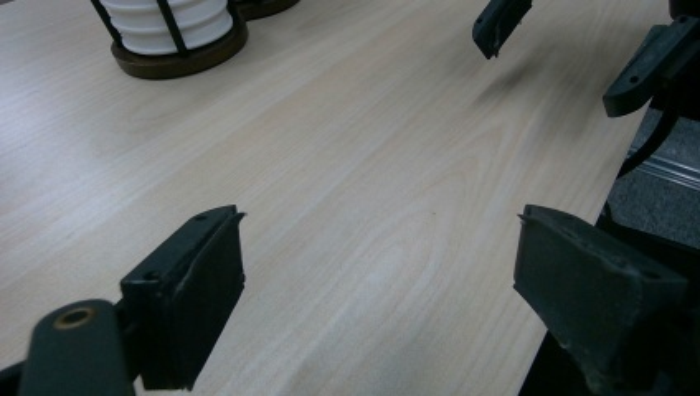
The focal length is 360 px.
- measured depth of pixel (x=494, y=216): 16.4 centimetres
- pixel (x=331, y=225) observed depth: 16.6 centimetres
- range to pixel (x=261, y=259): 15.6 centimetres
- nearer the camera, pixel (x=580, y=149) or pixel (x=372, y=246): pixel (x=372, y=246)
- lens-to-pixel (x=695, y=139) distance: 113.1 centimetres
